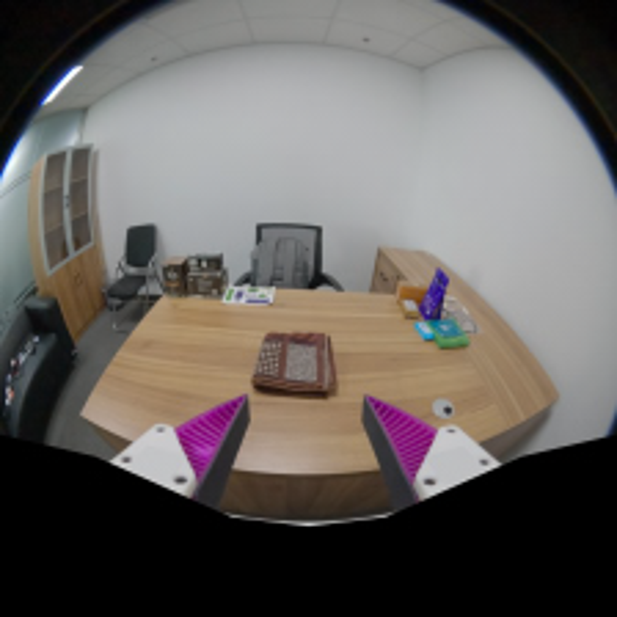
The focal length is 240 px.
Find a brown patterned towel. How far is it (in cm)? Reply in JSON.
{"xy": [296, 362], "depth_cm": 57.2}
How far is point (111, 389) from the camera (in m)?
0.43
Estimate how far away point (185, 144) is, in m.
1.44
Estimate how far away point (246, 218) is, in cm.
183.9
